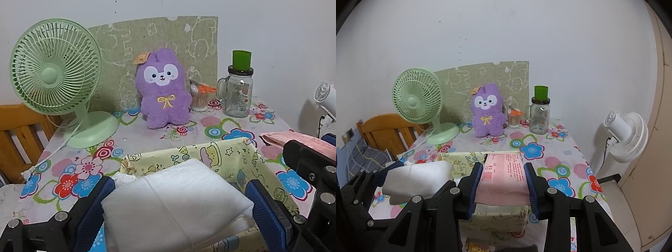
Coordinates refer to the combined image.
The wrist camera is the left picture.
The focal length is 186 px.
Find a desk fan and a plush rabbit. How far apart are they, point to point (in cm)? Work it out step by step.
Desk fan: pixel (56, 74), depth ≈ 28.9 cm
Plush rabbit: pixel (163, 89), depth ≈ 46.0 cm
Offset across the image ≈ 19.6 cm
Depth offset = 46.0 - 28.9 = 17.1 cm
Distance = √(offset across the image² + depth offset²) = √(19.6² + 17.1²) = 26.0 cm
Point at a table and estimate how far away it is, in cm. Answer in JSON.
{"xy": [147, 141], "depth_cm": 44.8}
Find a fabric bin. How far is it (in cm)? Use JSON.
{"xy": [237, 156], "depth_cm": 28.9}
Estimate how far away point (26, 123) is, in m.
0.508
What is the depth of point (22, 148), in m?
0.569
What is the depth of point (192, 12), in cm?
46.9
